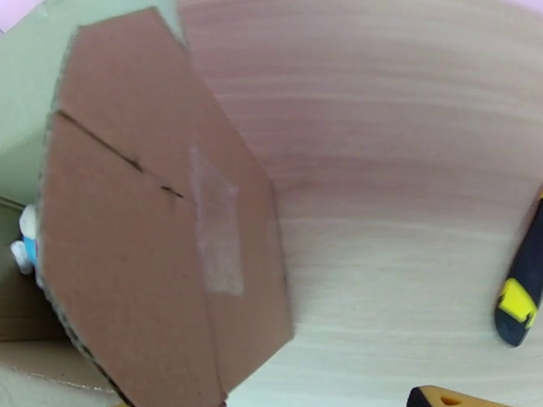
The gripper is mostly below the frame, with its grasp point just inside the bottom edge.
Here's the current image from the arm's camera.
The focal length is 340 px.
quick check: the yellow-and-black utility knife at (522, 291) left or right of the tool tip -> right
What is the depth gap between the gripper fingertips and the yellow-and-black utility knife at (522, 291), along the approach direction only? [m] A rough figure will do. -> 0.12
